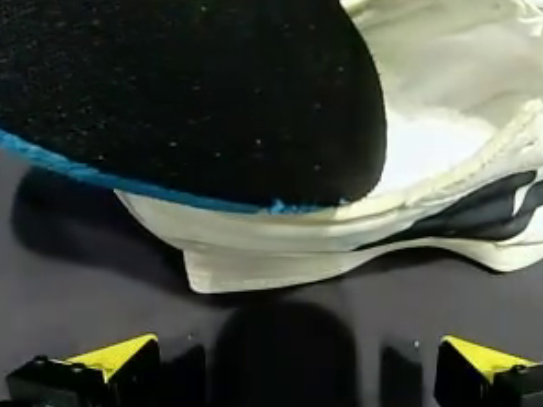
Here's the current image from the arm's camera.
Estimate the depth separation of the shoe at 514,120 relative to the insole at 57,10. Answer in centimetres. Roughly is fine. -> approximately 3 centimetres
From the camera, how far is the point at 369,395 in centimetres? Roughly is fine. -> approximately 16 centimetres
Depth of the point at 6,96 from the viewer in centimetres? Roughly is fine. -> approximately 4 centimetres
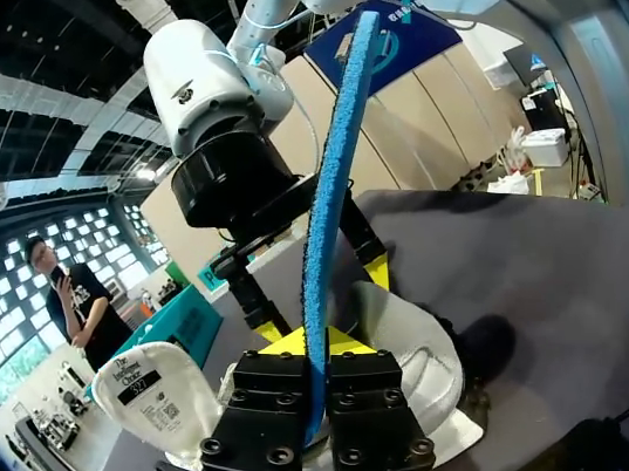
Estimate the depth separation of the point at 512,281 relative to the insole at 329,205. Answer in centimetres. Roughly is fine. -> approximately 10 centimetres
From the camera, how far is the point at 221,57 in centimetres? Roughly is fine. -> approximately 18 centimetres
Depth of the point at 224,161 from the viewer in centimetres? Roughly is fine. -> approximately 12 centimetres
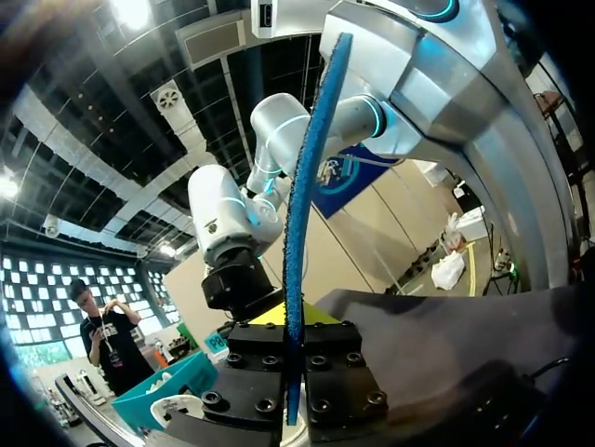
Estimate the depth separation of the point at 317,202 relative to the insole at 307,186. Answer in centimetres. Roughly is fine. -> approximately 193 centimetres
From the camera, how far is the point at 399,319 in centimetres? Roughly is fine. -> approximately 34 centimetres
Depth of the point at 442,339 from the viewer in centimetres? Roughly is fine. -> approximately 19 centimetres
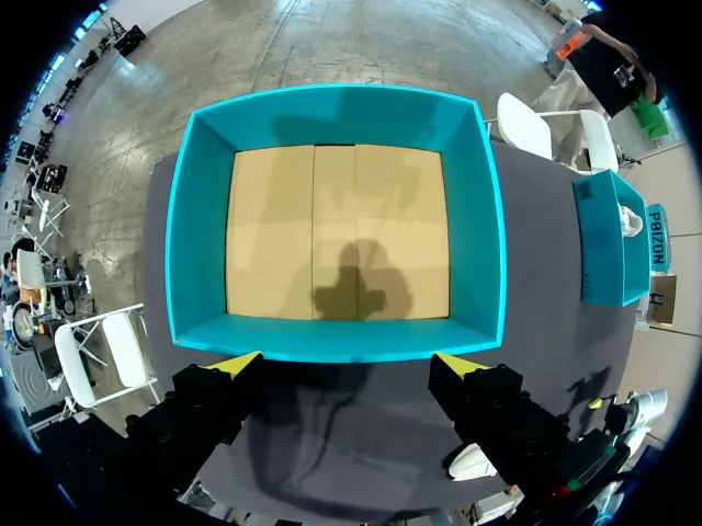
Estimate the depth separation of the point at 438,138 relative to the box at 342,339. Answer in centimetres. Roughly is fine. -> approximately 5 centimetres
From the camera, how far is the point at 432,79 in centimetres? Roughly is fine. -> approximately 115 centimetres
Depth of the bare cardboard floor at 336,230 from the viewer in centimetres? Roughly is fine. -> approximately 34 centimetres
